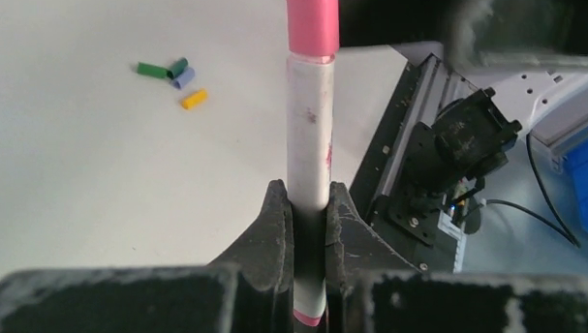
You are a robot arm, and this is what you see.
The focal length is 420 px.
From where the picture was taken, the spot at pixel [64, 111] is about 16 inches away.
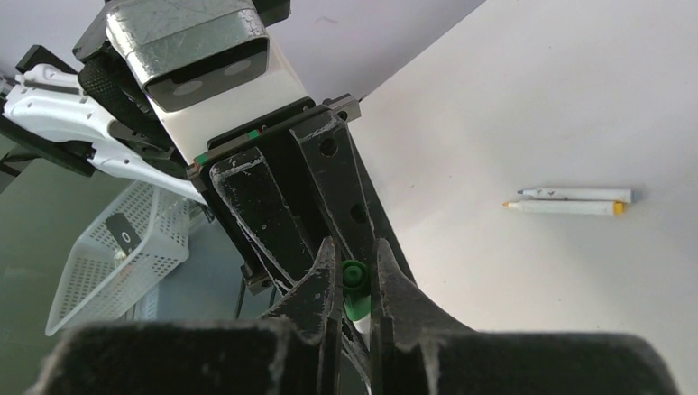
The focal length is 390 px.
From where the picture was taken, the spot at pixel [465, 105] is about 20 inches away.
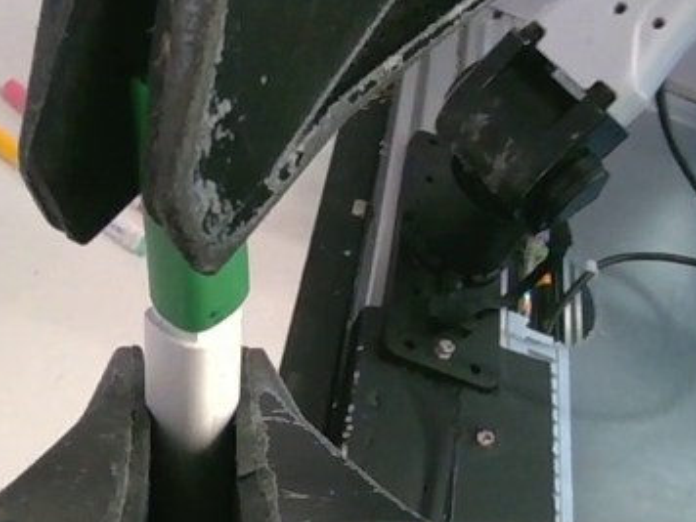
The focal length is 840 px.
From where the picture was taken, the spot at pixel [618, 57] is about 17 inches away.
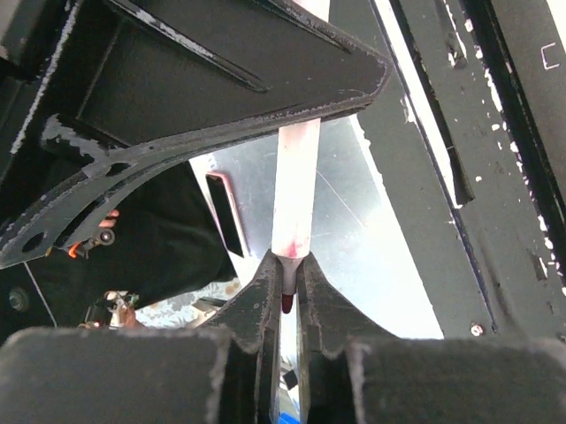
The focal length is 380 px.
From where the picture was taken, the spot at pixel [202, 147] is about 5 inches away.
